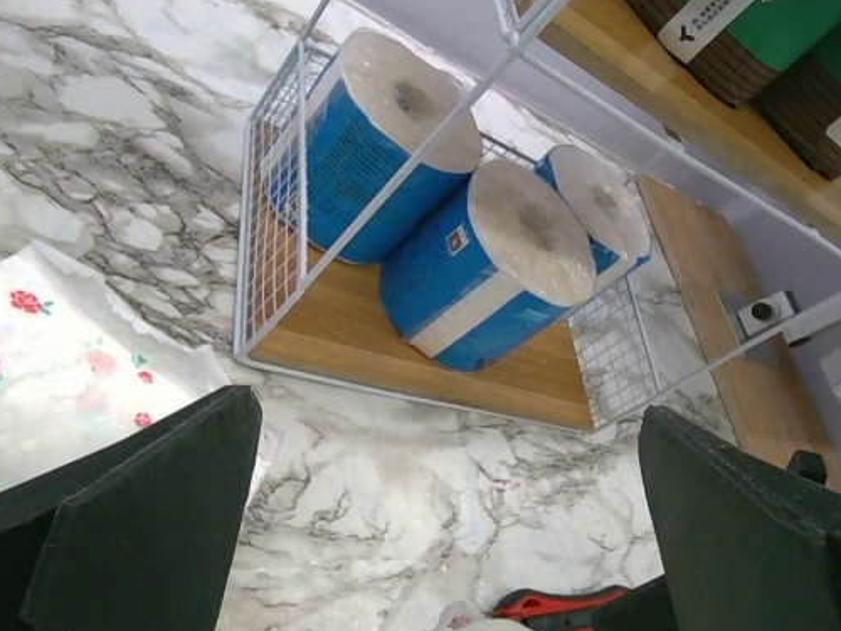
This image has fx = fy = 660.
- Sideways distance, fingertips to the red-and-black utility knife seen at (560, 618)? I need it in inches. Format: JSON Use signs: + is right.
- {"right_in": 2.5}
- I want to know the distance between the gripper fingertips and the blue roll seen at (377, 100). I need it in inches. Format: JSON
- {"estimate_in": 11.1}
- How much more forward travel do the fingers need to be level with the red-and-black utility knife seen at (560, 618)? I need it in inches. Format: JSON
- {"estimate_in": 2.0}
